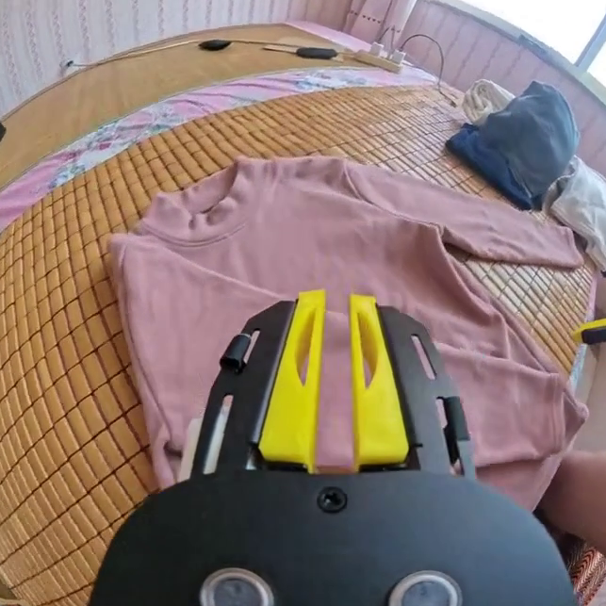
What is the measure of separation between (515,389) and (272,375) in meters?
0.325

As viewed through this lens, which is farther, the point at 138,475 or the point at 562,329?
the point at 562,329

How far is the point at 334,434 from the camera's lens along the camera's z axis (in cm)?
23.8

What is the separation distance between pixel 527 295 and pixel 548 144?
1.343ft

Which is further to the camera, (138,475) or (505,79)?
(505,79)

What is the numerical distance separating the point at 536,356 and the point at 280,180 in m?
0.461

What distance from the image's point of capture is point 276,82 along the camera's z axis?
0.551 meters

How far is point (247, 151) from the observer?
405 millimetres

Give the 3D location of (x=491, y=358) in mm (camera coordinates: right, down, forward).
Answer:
(227, 71, 266)

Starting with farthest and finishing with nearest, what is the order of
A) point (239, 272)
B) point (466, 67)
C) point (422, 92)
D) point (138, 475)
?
point (466, 67) > point (422, 92) > point (239, 272) > point (138, 475)

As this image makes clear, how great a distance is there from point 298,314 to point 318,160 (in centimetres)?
35.3

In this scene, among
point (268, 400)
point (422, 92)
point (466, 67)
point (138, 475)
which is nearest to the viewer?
point (268, 400)

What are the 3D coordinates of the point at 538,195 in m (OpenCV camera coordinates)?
(0.549, -0.255, 0.429)

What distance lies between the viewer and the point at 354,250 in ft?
1.086

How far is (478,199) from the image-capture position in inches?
16.42

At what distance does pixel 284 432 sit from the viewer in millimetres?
67

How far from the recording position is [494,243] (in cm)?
36.4

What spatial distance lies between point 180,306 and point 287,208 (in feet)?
0.620

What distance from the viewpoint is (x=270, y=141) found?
42.4cm

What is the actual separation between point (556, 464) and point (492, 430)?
0.163 meters

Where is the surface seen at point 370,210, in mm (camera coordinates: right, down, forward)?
(93, -130, 349)

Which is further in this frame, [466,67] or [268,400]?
[466,67]

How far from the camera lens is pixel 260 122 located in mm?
453
